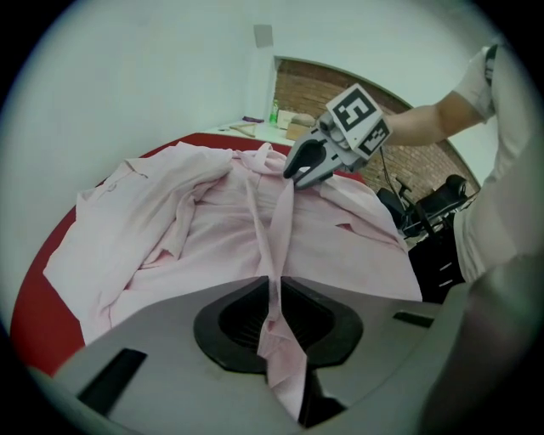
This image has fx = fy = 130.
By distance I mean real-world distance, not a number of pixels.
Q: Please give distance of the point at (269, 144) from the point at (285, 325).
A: Best guess: 37.5 cm.
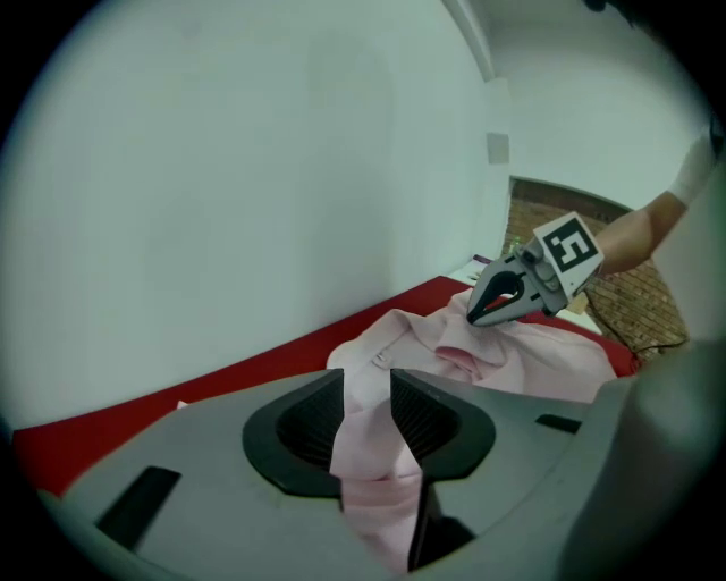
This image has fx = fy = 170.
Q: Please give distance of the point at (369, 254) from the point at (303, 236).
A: Best guess: 13.7 cm.
